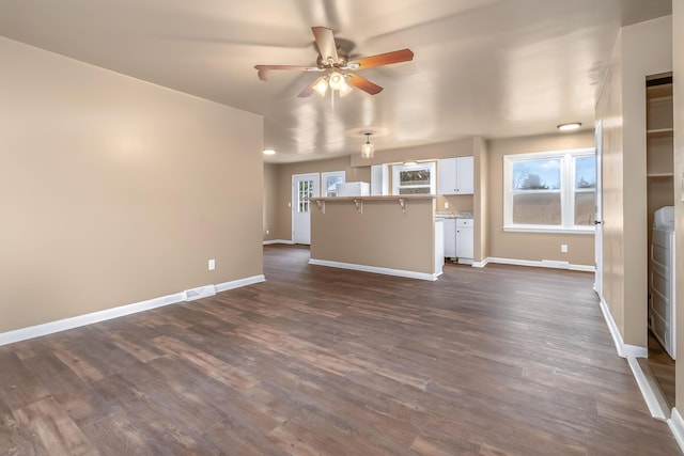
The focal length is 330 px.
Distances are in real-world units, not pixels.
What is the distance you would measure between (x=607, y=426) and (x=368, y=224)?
398 centimetres

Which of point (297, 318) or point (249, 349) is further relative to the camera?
point (297, 318)

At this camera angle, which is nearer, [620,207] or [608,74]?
[620,207]

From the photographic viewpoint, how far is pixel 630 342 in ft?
7.45

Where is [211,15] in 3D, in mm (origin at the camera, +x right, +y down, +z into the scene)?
(-875, -1421, 2178)

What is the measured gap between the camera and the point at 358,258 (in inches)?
214

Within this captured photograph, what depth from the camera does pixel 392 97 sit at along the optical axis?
3.80 metres

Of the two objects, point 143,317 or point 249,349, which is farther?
point 143,317

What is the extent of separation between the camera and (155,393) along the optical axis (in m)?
1.80

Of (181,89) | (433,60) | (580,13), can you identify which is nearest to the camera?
(580,13)

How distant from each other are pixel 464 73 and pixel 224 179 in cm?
293

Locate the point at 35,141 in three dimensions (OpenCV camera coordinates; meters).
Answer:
(-2.44, -0.69, 2.59)

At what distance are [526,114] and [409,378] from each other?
13.3 ft

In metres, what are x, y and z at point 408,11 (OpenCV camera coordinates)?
(0.44, -1.44, 2.16)

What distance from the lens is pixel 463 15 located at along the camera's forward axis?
221 centimetres

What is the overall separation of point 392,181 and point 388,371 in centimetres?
555

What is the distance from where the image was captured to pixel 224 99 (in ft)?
12.5

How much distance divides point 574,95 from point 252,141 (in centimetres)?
393

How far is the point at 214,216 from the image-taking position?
395 cm

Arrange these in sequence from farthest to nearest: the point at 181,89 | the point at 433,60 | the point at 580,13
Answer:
the point at 181,89 → the point at 433,60 → the point at 580,13

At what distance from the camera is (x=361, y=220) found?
5371 mm

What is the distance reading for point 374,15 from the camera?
220cm

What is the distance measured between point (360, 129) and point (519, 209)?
3.29m
